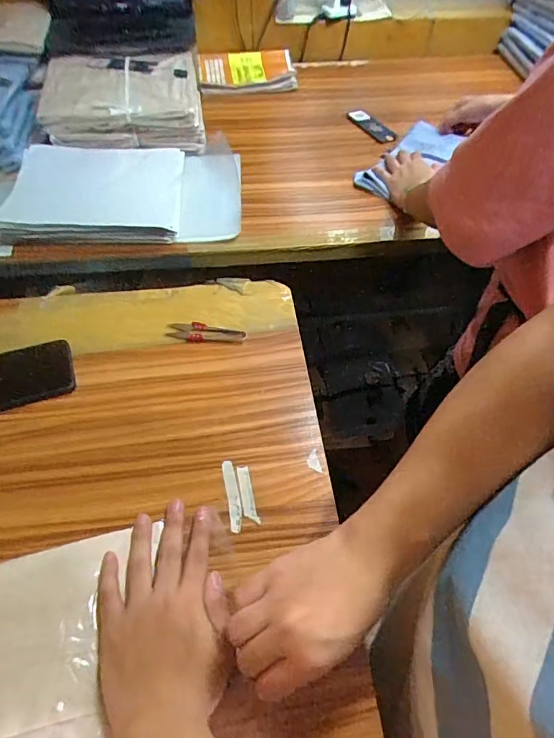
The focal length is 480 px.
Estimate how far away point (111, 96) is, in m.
0.78
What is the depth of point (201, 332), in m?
0.61
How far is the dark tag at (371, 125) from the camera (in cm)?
92.9
